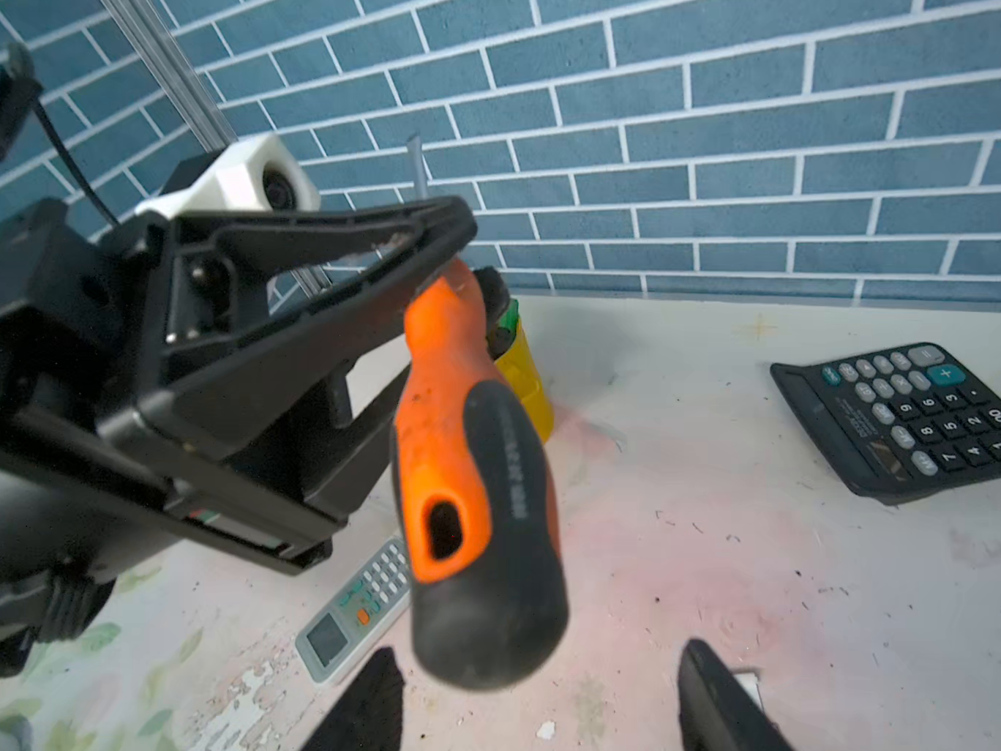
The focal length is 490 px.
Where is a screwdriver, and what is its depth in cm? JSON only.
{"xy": [473, 484], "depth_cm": 8.3}
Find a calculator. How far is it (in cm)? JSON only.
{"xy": [908, 424], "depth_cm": 35.7}
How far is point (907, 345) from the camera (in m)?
0.429
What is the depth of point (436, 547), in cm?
8.1
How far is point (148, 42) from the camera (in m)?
0.602
